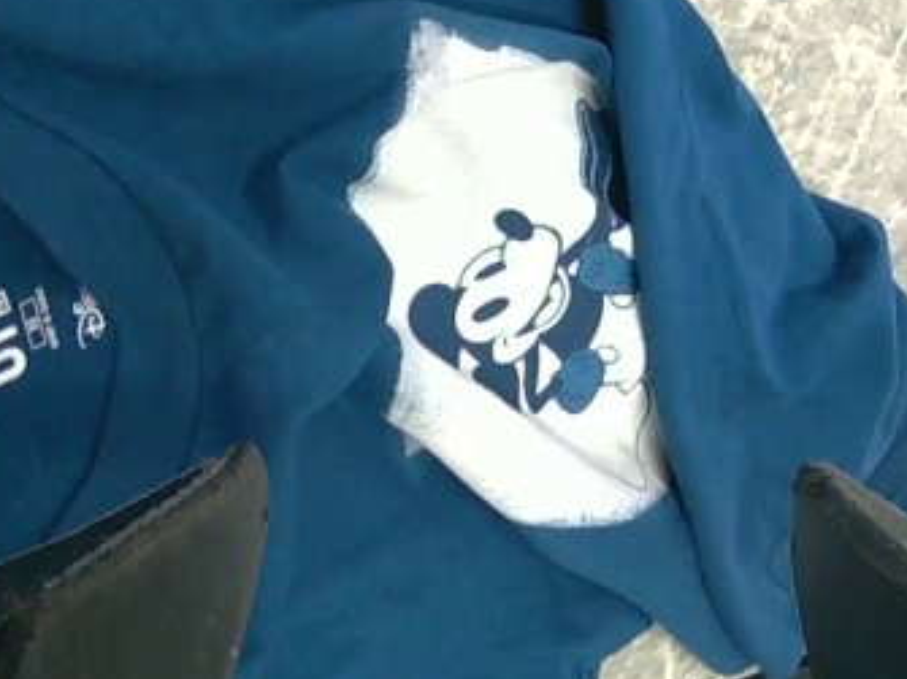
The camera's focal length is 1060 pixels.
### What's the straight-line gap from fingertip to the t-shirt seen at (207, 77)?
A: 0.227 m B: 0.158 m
B

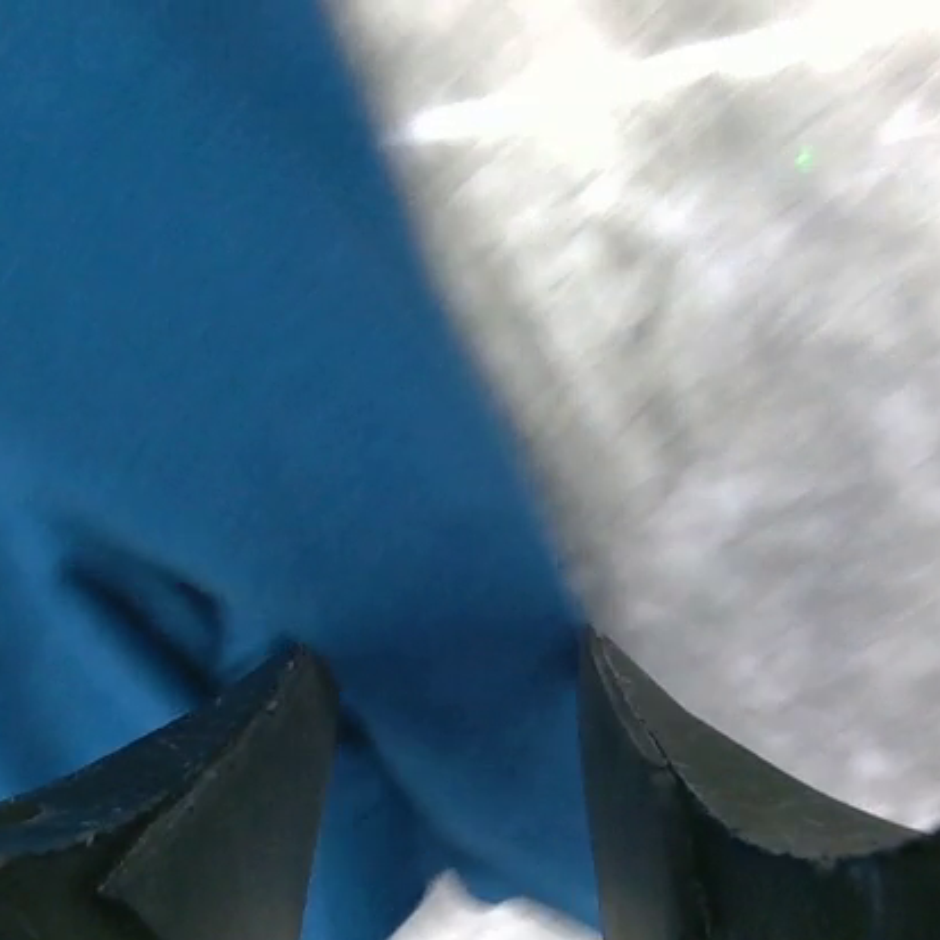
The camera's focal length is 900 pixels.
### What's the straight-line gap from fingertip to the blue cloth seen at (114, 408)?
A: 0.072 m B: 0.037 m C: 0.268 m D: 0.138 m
A

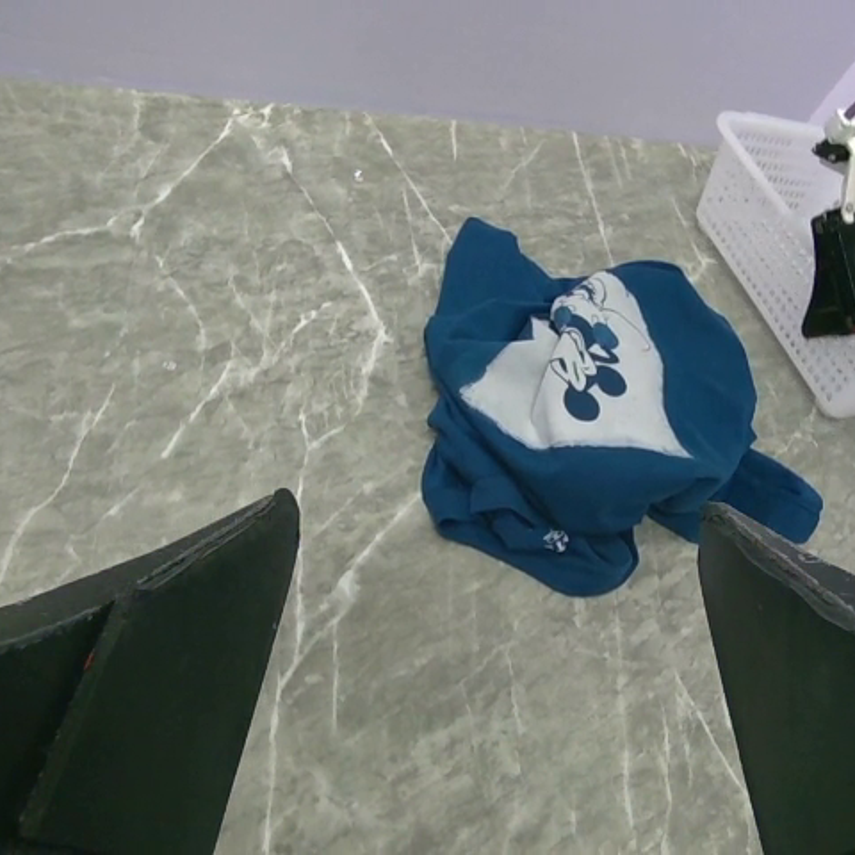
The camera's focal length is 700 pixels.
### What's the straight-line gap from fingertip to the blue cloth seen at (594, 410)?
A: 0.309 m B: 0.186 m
A

